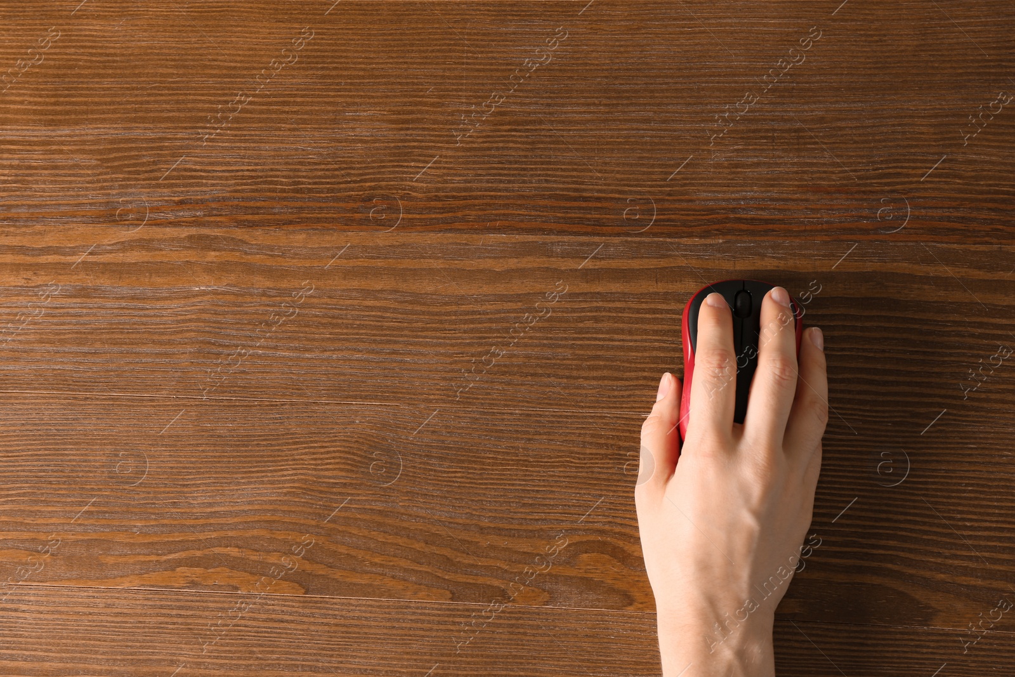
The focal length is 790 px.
Prompt: How far into the scene is the red computer mouse near (742, 337), counting from the camera?
Response: Estimated at 15.3 in.

Prompt: Please tell me the depth of the spot at (825, 464) as seen from the camera.
Response: The spot at (825, 464) sits about 15.7 in away.

Prompt: distance from camera to the spot at (849, 275)?
Response: 15.7 in or so.

Prompt: What's the camera's distance to the spot at (772, 567)?
Response: The depth is 15.3 in.

Prompt: Distance from the spot at (825, 464) to the red computer mouse near (742, 337)?
Response: 3.1 in

Prompt: What's the spatial distance between the spot at (423, 136) and the spot at (772, 567)?
Response: I'd say 11.0 in.

